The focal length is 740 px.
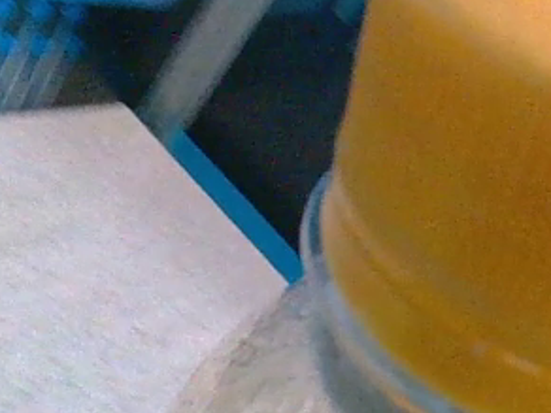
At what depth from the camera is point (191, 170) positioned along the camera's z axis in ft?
2.91

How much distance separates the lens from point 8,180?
2.264ft

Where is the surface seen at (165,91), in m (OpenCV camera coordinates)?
(-0.126, -0.134, 0.895)

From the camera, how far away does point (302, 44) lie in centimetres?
81.7

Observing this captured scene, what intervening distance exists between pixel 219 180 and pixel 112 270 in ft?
0.83

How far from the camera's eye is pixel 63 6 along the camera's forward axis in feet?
2.29

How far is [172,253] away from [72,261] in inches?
4.25

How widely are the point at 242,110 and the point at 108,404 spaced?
0.41 meters

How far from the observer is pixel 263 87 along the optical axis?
85.8 cm

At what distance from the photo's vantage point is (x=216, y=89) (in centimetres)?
89.4

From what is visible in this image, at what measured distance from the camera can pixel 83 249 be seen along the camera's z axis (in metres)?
0.68

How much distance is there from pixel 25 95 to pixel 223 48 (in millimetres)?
223

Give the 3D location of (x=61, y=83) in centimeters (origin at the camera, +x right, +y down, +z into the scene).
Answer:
(-21.0, -12.2, 77.8)

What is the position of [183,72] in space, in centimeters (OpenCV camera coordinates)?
(-10.2, -15.4, 87.8)

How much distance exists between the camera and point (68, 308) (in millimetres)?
619

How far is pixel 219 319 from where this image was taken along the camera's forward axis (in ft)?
2.31
